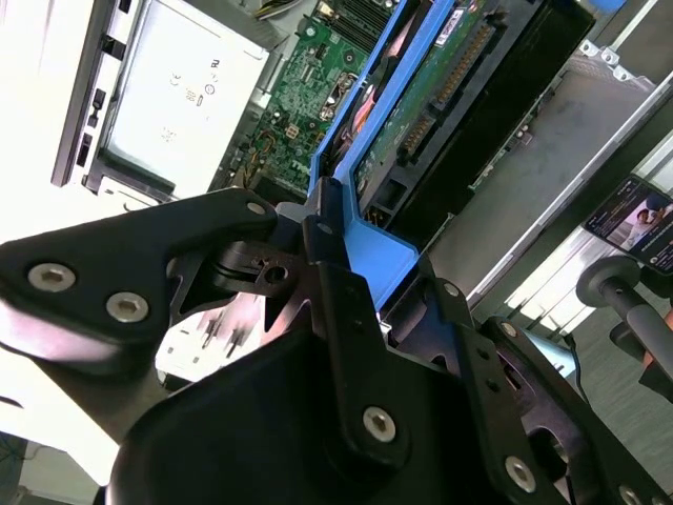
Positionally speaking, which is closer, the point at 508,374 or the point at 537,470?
the point at 537,470

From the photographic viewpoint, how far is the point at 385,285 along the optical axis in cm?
13.7

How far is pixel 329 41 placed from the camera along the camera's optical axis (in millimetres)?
389

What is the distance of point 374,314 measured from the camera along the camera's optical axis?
3.53 inches

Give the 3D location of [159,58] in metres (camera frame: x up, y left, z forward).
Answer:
(0.124, 0.114, 0.267)

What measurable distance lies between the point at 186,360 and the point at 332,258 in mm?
592

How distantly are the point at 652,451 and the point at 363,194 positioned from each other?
2.74 metres

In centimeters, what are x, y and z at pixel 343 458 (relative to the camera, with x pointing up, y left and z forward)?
(-3.1, -0.1, 6.1)

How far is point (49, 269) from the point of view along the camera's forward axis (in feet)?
0.22

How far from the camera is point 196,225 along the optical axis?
0.09 m

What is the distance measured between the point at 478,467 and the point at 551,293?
56.4cm

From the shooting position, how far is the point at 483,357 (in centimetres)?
9.7

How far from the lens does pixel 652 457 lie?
2.13m

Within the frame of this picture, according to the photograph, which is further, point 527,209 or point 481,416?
point 527,209

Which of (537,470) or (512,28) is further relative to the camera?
(512,28)

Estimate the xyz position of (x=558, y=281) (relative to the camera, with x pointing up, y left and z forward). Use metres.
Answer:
(-0.042, -0.298, 0.553)

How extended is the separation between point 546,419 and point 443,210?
67 mm

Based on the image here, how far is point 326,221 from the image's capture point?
4.77 inches

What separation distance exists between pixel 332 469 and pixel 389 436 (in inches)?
0.40

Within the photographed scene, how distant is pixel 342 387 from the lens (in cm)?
6.8

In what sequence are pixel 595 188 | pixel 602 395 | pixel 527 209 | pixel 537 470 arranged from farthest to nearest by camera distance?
1. pixel 602 395
2. pixel 527 209
3. pixel 595 188
4. pixel 537 470

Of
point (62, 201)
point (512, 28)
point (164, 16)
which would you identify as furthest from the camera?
point (62, 201)

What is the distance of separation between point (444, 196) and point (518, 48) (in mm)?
45
